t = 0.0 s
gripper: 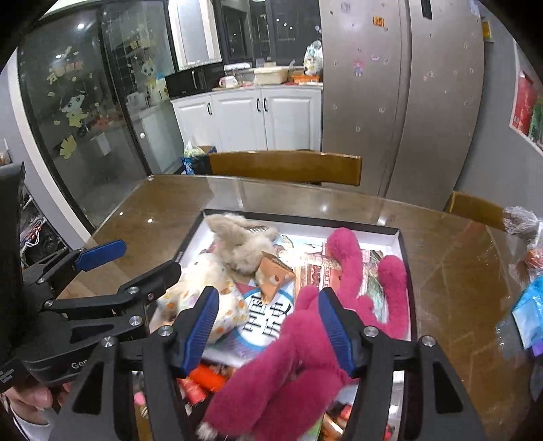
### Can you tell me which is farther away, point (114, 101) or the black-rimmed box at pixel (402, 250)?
point (114, 101)

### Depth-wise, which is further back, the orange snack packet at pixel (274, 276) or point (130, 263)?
point (130, 263)

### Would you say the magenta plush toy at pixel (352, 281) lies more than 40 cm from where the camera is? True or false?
false

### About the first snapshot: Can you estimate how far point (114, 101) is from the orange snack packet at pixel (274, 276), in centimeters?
180.2

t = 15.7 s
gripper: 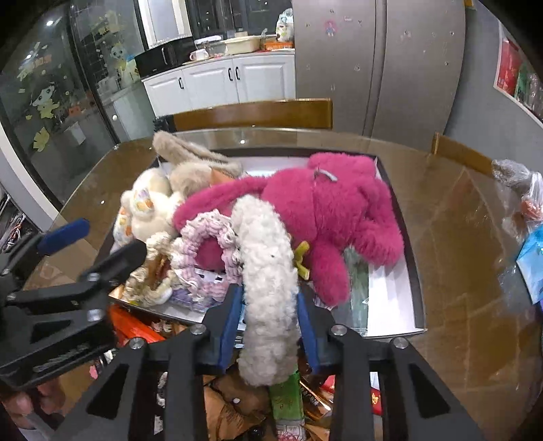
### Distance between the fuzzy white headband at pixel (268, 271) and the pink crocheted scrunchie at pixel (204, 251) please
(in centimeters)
6.7

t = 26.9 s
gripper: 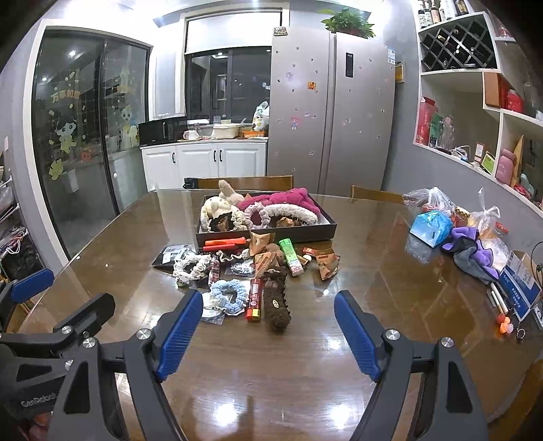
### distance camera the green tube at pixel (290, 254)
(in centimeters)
39.7

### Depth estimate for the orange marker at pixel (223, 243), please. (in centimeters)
40.6

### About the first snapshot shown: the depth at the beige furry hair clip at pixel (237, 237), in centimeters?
24.4

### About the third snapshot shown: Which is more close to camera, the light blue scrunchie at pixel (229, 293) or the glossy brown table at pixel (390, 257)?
light blue scrunchie

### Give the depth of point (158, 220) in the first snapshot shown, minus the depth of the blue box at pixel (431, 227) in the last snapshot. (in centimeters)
-6.9

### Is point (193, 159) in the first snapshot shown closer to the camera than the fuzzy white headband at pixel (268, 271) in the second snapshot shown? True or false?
false

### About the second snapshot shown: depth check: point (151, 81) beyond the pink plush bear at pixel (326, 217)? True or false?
true

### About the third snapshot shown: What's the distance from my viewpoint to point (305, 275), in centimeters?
38.2

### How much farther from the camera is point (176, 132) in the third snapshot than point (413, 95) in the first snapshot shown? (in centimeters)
109.8

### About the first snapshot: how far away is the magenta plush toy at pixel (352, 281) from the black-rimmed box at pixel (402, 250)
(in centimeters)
10.2

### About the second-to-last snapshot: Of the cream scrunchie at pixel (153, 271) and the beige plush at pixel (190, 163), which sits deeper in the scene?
beige plush

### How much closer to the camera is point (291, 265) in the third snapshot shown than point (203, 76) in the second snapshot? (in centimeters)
82.6

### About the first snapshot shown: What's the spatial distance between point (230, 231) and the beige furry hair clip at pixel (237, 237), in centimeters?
1.3

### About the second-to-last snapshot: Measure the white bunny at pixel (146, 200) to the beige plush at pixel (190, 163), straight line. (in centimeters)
6.4

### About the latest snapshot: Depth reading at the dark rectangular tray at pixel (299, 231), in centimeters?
45.3

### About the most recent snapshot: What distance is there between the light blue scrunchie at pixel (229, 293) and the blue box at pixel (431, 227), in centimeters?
55.8

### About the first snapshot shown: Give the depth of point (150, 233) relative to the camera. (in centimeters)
36.7

